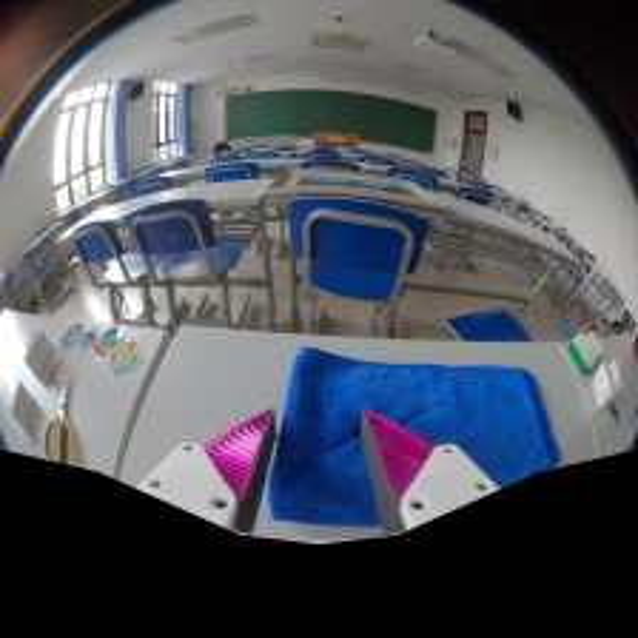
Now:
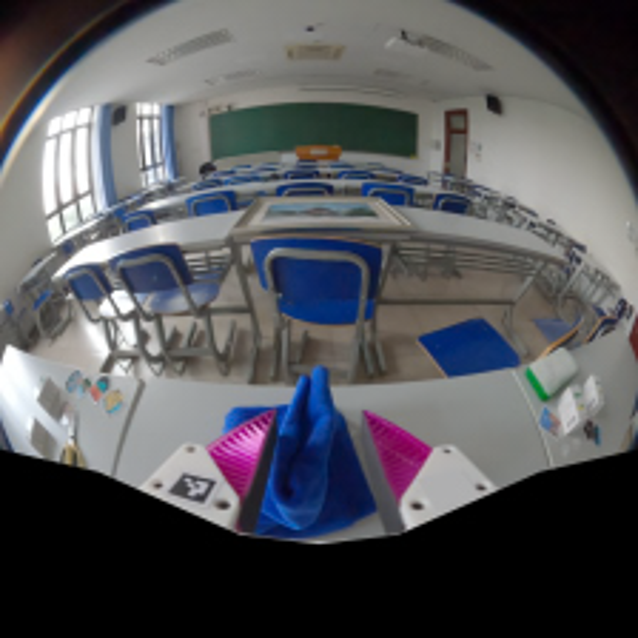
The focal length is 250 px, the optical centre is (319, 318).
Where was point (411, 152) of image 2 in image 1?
[428, 147]
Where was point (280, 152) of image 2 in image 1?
[297, 136]
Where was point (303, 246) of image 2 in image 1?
[349, 209]
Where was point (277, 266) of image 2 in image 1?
[315, 230]
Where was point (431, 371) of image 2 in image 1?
hidden
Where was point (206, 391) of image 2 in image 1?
[262, 340]
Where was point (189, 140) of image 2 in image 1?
[205, 120]
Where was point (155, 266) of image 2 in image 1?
[176, 223]
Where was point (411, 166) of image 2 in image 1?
[428, 161]
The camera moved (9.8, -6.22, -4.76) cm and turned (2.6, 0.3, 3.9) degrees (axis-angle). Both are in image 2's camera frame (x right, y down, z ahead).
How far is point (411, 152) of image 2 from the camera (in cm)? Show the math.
Match in image 1: (428, 147)
Lens distortion: too large to triangulate
Depth ≈ 539.7 cm
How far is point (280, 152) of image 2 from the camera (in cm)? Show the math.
Match in image 1: (297, 136)
Lens distortion: too large to triangulate
Depth ≈ 523.9 cm
